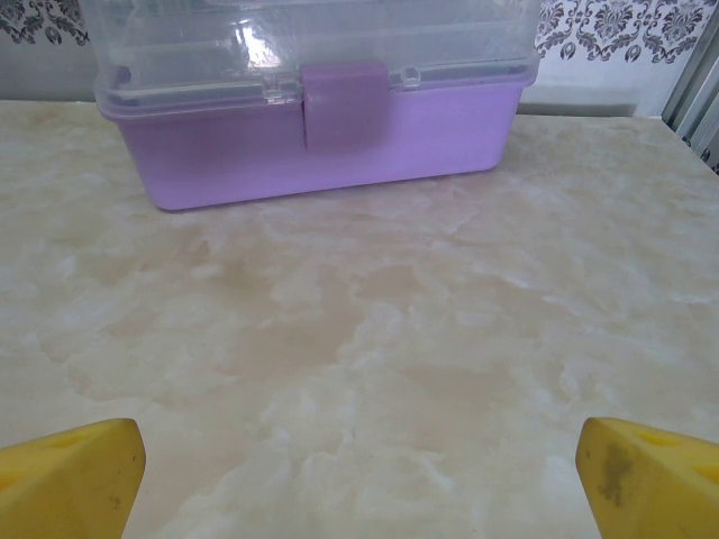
- Suppose this photo were printed on window glass so it reads correctly from indoors. Seen from outdoors, is the purple latch to the right or left of the lid?
= left
- Cutting a strip off one side of this photo to lose the purple latch but keep the lid, which side should I cut, left or right?
= right
